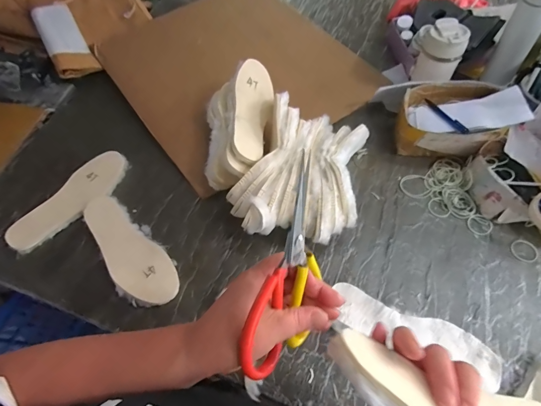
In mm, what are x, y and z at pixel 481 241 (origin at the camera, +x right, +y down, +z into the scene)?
(382, 70, 587)

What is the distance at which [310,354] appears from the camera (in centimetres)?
50.8

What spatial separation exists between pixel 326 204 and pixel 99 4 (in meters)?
0.851

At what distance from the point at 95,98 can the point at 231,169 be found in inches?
17.13

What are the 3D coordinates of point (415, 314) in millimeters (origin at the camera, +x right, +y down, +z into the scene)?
(237, 181, 527)

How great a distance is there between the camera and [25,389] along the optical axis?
265 mm

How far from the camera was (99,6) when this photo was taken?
2.898ft

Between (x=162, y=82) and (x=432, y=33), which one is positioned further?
(x=162, y=82)

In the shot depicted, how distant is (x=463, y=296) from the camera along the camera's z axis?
0.540 meters

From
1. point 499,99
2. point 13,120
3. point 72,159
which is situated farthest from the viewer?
point 13,120

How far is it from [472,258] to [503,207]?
109mm

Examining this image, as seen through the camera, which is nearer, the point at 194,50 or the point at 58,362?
the point at 58,362

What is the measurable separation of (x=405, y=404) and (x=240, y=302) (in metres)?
0.142

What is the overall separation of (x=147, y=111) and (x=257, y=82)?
0.332 metres

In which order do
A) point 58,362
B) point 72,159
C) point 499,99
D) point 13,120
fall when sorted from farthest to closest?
point 13,120, point 72,159, point 499,99, point 58,362

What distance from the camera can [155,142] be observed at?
744mm

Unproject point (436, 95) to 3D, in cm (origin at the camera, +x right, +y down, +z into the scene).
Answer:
(35.4, -22.8, 68.9)

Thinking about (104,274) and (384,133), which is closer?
(104,274)

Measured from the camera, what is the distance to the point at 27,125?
858 mm

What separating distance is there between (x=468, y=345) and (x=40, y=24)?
117.7 centimetres

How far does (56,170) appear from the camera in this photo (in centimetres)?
70.3

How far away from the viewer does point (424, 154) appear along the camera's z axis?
69.3 centimetres

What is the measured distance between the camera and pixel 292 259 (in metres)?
0.275
